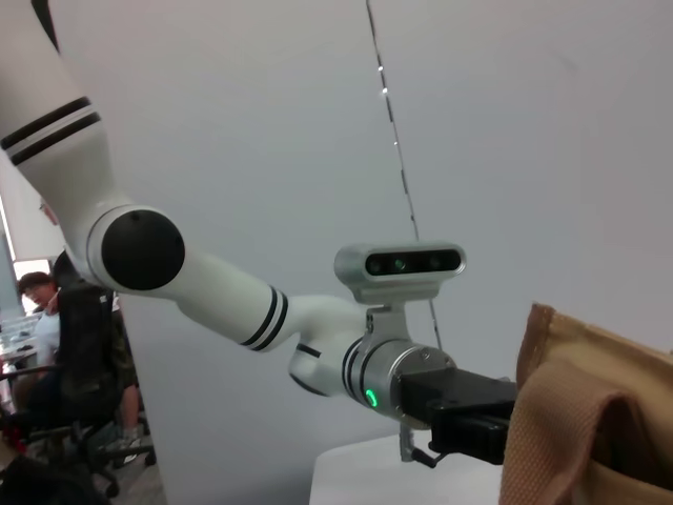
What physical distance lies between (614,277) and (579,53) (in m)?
0.298

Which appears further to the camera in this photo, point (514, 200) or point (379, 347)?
point (514, 200)

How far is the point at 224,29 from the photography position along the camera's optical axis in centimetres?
84.8

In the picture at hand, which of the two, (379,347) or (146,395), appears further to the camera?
(146,395)

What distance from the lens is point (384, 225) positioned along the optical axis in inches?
34.08

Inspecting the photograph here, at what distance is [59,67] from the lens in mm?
461

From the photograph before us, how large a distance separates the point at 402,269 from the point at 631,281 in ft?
1.614

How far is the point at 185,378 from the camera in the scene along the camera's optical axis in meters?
0.891

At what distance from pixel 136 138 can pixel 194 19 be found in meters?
0.175

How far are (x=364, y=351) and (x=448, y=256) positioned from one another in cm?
10.4

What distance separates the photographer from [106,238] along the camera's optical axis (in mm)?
460

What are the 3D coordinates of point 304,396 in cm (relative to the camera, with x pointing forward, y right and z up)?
(89.3, -5.5, -19.9)

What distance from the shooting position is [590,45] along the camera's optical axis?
827 millimetres

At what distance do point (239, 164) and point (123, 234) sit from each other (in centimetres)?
41.4

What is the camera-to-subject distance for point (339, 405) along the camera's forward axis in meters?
0.894

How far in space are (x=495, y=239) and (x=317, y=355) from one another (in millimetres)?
391

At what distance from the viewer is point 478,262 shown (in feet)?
2.834

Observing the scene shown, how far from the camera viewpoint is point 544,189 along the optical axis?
850mm

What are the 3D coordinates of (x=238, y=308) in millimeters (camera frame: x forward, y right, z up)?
(531, -88, -46)

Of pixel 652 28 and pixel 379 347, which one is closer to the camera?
pixel 379 347

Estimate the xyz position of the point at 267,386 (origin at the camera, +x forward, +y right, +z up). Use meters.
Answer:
(0.891, -0.106, -0.186)
